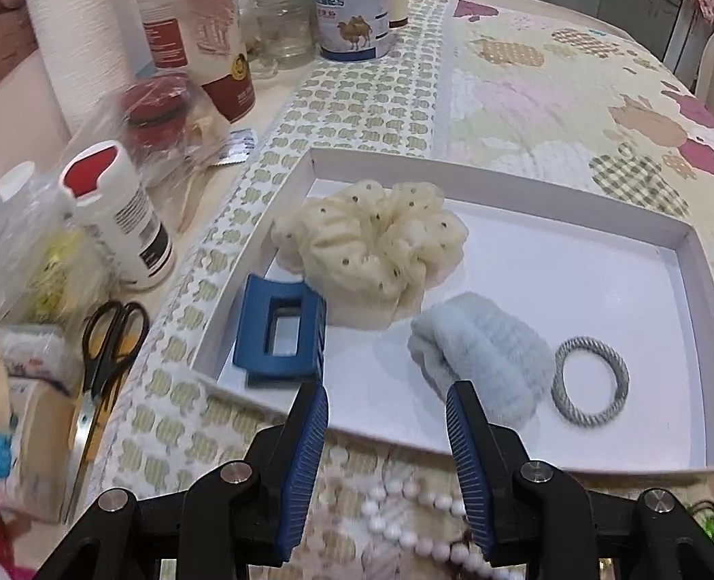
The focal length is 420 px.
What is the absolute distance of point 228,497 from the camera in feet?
0.23

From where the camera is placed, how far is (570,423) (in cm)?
21.7

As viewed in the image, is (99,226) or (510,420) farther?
(99,226)

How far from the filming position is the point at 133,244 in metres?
0.26

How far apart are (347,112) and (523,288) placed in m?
0.27

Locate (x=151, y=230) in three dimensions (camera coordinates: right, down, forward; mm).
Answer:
(-149, -42, 275)

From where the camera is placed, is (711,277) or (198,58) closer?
(711,277)

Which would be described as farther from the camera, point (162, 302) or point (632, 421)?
point (162, 302)

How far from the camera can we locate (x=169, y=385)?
0.25 m

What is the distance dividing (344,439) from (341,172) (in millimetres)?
215

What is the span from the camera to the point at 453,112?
16.32 inches

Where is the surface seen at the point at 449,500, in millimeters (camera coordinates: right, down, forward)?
(46, 110, 195)

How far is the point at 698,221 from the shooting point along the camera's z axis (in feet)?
1.03

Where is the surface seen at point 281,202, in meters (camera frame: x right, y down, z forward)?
(-0.057, -0.065, 0.306)

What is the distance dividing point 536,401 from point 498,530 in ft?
0.49

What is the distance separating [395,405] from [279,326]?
0.09 m

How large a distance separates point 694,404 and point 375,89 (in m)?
0.45

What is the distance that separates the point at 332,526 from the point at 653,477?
0.19 m

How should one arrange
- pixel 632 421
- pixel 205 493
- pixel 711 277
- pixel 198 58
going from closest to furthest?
1. pixel 205 493
2. pixel 632 421
3. pixel 711 277
4. pixel 198 58

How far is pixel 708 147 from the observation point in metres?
0.39

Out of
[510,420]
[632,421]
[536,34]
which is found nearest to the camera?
[510,420]

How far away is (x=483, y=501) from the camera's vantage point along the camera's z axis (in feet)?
0.24

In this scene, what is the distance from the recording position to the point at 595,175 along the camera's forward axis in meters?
0.35
